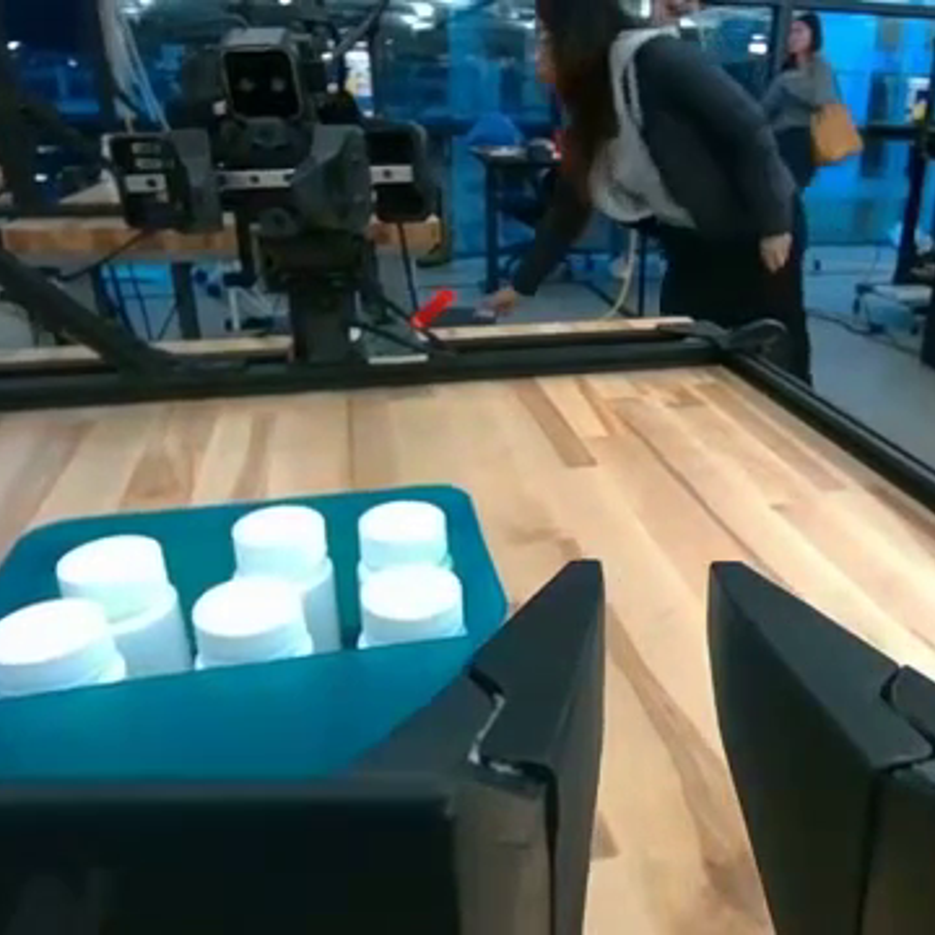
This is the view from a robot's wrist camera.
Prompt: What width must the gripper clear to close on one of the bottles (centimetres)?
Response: 3.4cm

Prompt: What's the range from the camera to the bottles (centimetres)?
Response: 28.9cm

